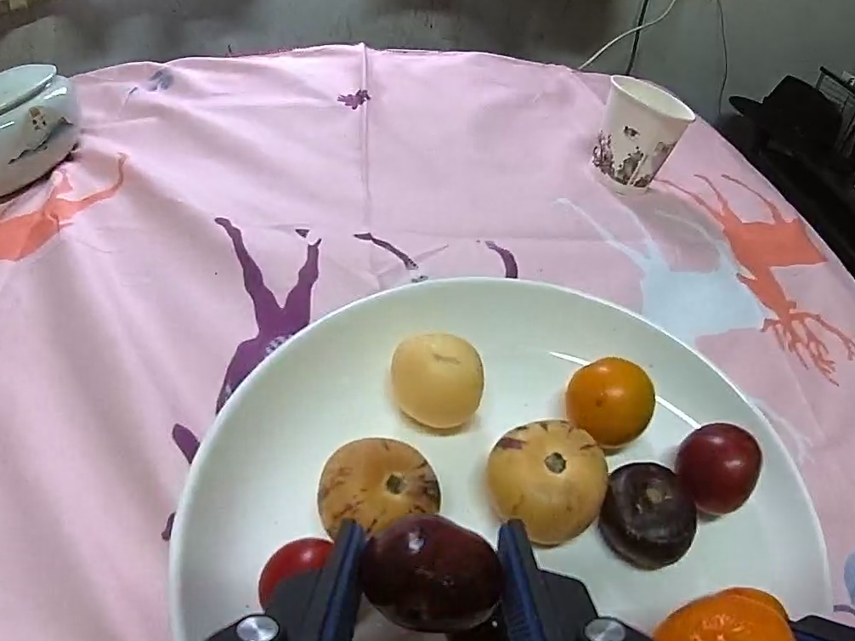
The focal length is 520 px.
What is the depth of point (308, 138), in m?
0.362
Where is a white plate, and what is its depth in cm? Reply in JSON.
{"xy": [515, 311], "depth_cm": 23.8}
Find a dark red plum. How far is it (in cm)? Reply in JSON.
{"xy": [430, 575], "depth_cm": 10.5}
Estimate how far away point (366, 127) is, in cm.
37.5
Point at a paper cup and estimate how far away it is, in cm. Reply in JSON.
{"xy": [642, 137], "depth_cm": 33.1}
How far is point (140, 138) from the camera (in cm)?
34.5
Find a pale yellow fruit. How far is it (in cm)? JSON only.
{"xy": [436, 392], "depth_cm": 19.8}
